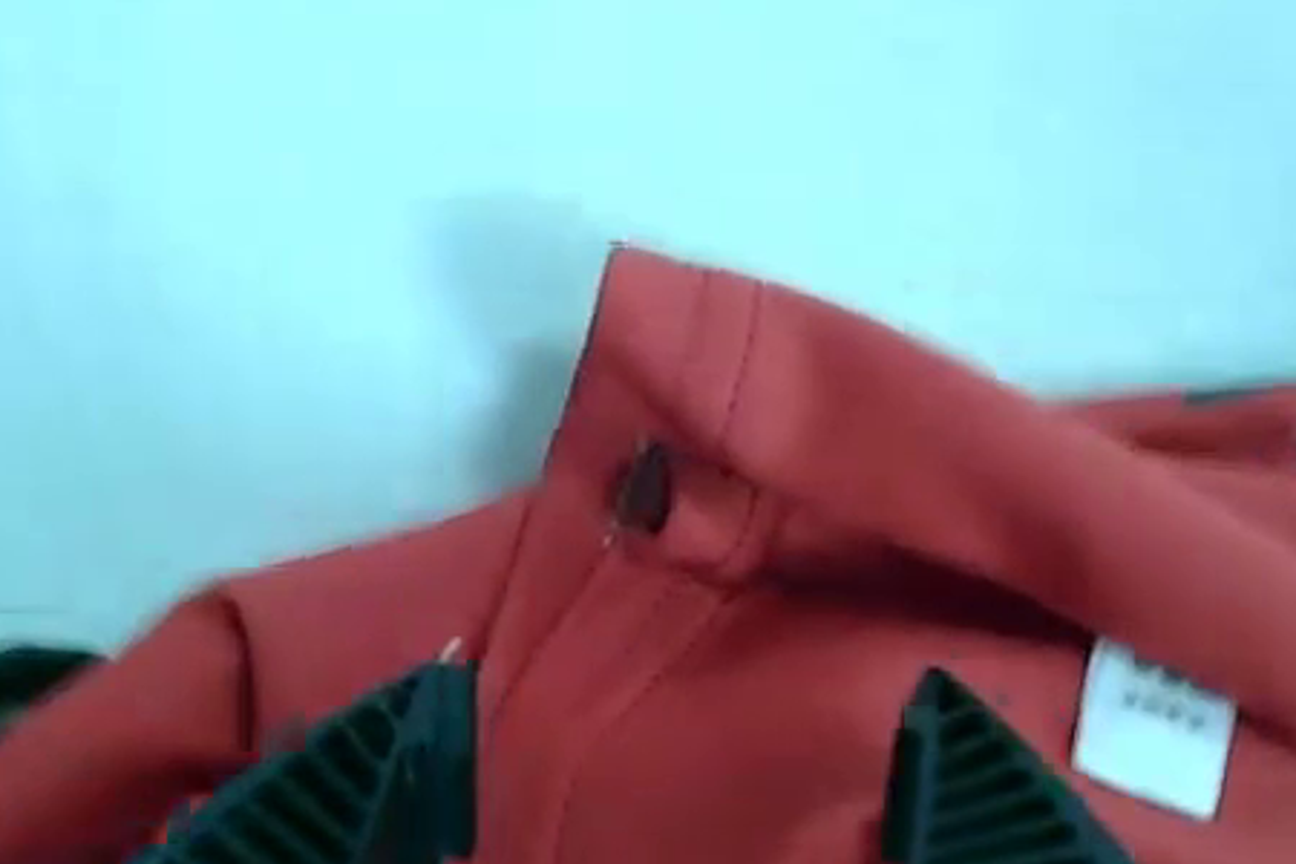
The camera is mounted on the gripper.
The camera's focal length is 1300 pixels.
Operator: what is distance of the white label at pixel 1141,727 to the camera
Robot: 158 millimeters
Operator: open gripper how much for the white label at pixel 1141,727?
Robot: 19 millimeters
